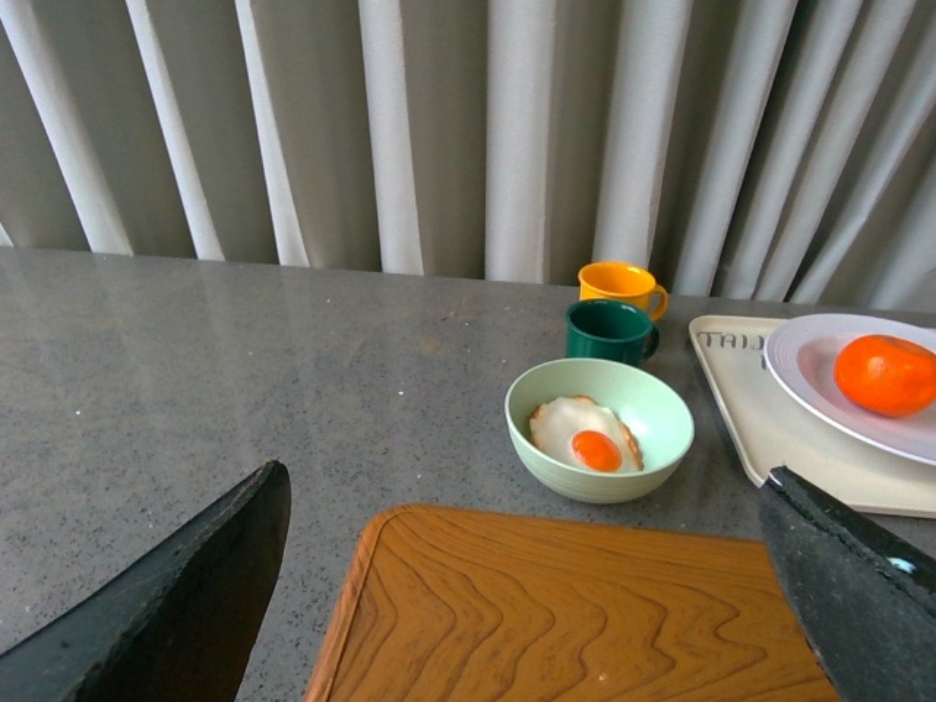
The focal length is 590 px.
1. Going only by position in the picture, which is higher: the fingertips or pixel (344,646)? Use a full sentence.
In the picture, the fingertips appear higher than pixel (344,646).
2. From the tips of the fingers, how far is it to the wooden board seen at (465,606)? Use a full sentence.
The Euclidean distance from the gripper fingertips to the wooden board seen at (465,606) is 248 millimetres.
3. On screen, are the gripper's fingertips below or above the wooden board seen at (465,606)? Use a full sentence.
The gripper's fingertips appear above the wooden board seen at (465,606) in the image.
